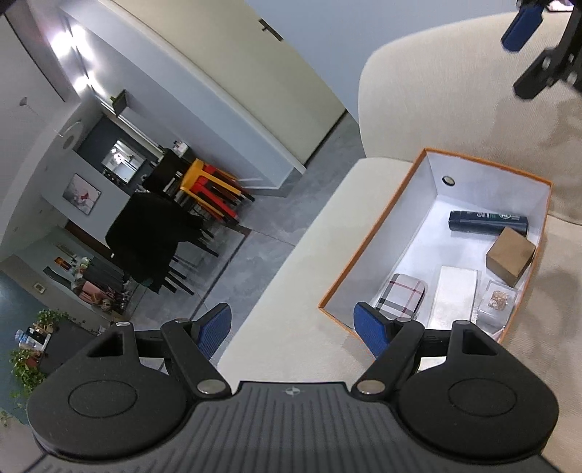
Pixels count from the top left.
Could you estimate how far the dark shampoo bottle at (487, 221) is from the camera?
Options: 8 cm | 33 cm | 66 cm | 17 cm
33 cm
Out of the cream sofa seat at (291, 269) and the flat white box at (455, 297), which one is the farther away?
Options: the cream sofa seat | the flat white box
the cream sofa seat
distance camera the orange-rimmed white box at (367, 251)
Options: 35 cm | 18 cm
35 cm
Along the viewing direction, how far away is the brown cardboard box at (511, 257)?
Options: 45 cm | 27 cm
27 cm
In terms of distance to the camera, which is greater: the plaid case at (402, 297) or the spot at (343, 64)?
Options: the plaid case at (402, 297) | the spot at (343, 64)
the spot at (343, 64)
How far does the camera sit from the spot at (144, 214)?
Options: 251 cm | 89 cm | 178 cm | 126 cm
178 cm
